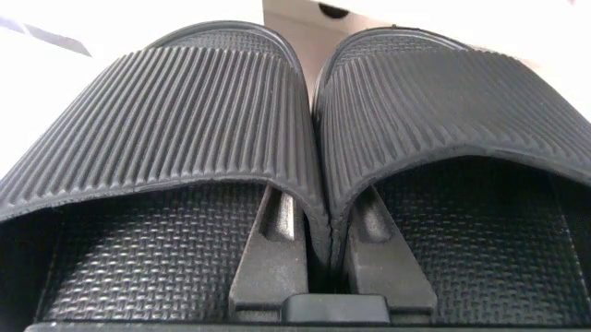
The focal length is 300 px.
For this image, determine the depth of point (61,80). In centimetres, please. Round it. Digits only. 107
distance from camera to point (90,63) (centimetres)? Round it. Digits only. 110
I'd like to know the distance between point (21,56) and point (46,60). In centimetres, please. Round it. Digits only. 10
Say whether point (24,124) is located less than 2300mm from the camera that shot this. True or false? True
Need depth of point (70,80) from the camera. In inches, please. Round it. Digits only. 42
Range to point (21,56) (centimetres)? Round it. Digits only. 112
